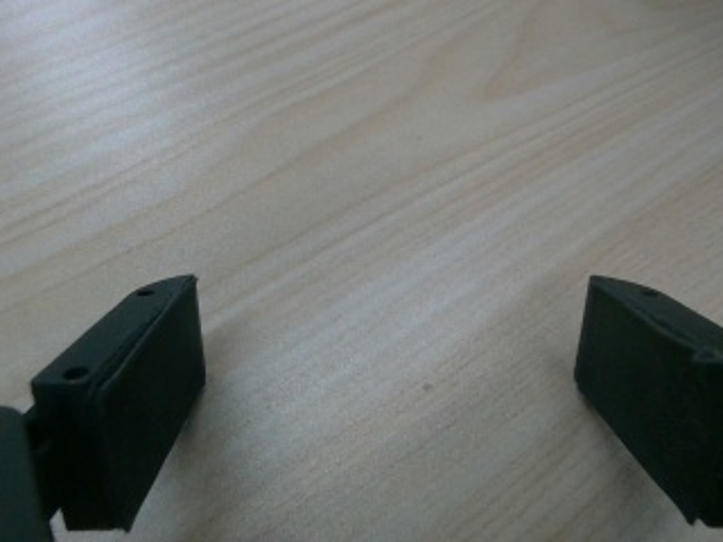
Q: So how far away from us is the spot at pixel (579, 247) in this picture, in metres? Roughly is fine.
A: Approximately 0.12 metres.
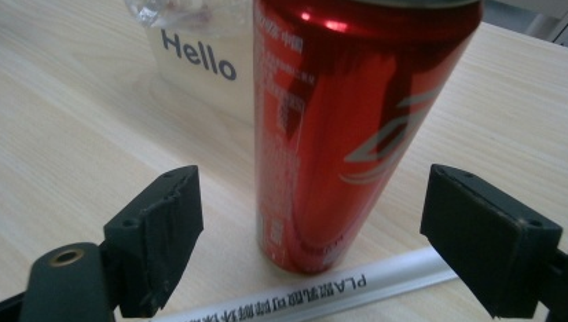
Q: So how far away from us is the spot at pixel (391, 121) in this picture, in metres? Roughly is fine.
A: Approximately 0.08 metres.
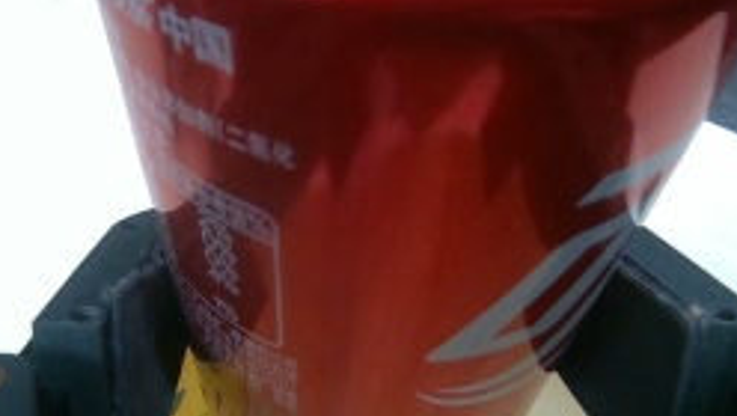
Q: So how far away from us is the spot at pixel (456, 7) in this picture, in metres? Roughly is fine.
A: Approximately 0.04 metres.
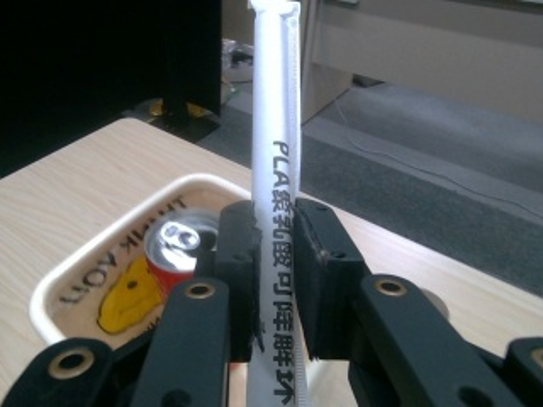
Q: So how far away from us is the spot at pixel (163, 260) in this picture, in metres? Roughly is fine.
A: Approximately 0.22 metres.
